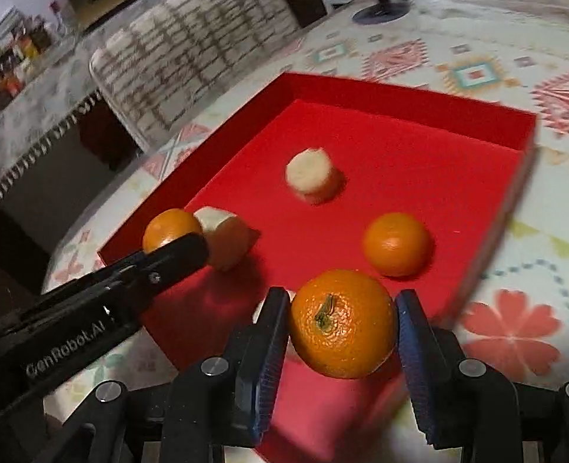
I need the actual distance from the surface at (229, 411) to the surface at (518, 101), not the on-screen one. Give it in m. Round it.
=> about 0.29 meters
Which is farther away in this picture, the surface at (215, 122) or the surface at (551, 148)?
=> the surface at (215, 122)
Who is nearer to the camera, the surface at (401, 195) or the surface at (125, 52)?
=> the surface at (401, 195)
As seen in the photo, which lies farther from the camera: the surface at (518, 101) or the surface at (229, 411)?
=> the surface at (518, 101)
